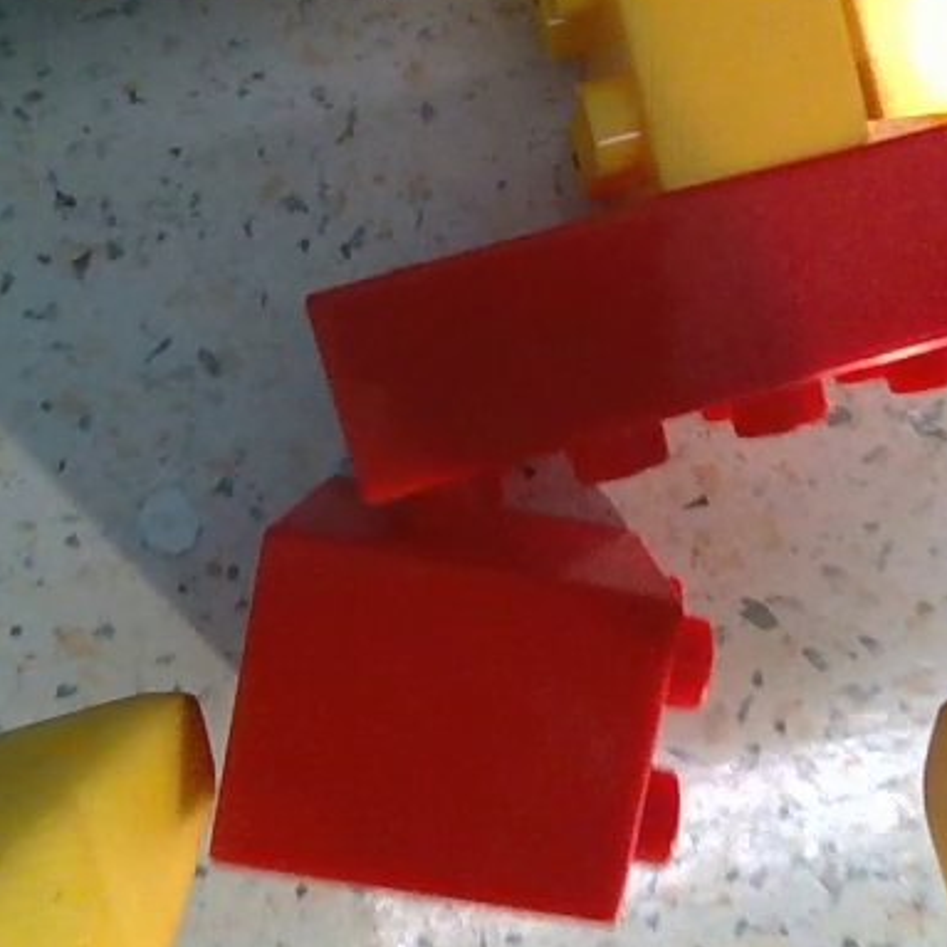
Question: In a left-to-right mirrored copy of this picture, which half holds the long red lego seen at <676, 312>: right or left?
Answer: left

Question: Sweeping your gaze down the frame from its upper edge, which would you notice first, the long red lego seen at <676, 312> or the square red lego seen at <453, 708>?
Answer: the long red lego

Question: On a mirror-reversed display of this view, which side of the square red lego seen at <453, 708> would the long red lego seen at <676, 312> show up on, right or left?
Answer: left

